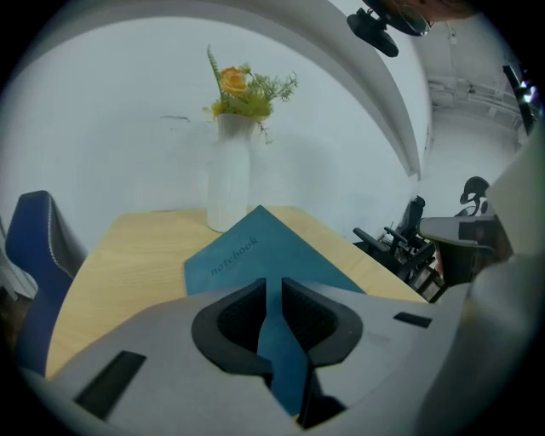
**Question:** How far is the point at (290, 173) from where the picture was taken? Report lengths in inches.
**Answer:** I'd say 18.5 inches.

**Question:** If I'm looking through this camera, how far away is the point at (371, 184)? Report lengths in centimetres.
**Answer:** I'd say 80.6 centimetres.

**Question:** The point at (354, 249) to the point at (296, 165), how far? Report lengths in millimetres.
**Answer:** Roughly 351 millimetres.

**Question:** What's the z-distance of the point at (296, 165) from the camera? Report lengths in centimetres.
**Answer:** Close to 46.7 centimetres.

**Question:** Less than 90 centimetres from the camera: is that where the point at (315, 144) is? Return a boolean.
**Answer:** true

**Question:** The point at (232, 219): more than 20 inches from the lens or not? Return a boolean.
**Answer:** false

